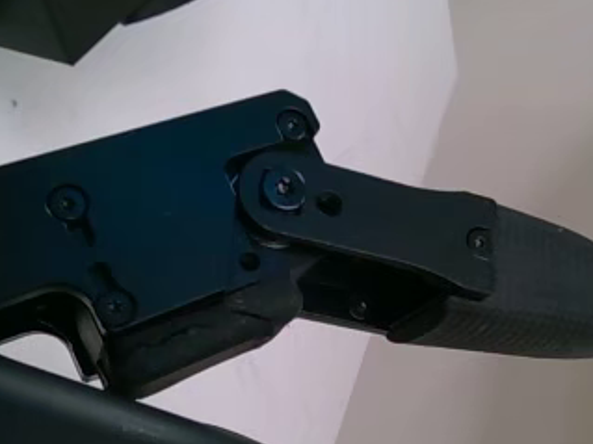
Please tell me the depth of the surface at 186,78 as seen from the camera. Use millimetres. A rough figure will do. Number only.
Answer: 456
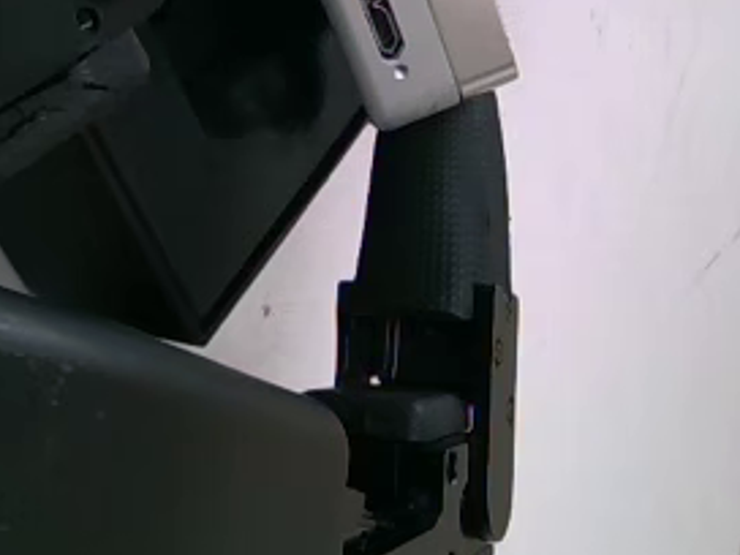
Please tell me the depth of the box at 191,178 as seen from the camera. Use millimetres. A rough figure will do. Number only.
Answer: 168
